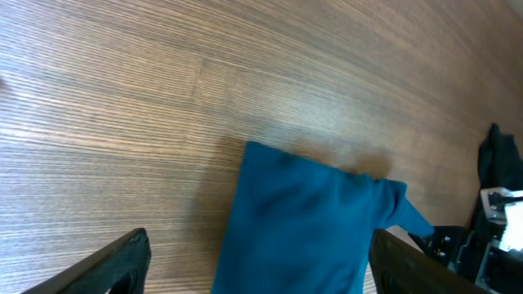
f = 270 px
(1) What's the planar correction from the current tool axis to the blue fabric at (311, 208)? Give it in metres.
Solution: The gripper should go 0.056m to the right and 0.122m down.
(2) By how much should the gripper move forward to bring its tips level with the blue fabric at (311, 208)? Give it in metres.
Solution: 0.169m forward.
